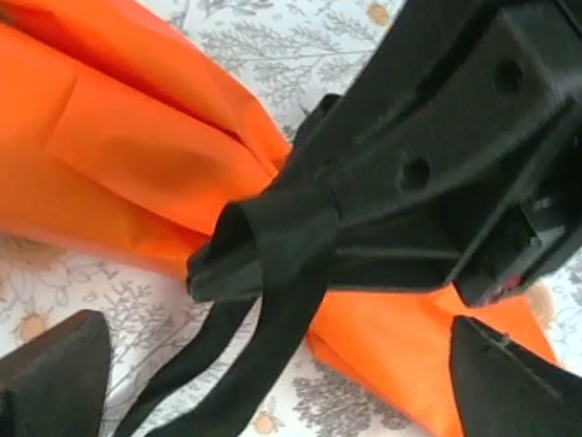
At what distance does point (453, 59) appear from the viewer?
15.5 centimetres

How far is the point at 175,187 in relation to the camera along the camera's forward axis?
323mm

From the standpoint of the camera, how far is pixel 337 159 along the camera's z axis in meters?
0.18

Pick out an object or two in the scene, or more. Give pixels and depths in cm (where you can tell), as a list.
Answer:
- paper [71,118]: 29.3 cm
- ribbon [183,430]

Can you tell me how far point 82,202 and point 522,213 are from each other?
20.2 cm

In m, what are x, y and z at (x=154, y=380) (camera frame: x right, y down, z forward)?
(-0.070, 0.083, 0.343)

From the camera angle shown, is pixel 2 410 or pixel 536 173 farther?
pixel 536 173

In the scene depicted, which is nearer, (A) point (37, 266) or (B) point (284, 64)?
(A) point (37, 266)

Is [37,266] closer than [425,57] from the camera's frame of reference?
No

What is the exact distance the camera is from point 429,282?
208 mm

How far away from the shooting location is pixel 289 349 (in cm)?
18.2

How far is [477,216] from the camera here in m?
0.18

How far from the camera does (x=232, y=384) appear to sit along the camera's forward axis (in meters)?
0.19

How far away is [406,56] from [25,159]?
194 mm

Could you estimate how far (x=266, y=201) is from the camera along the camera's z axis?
17.8 cm

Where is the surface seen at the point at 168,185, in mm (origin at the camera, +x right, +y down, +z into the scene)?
(-58, -15, 321)

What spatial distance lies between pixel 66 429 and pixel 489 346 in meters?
0.08

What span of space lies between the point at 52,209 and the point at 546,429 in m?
0.26
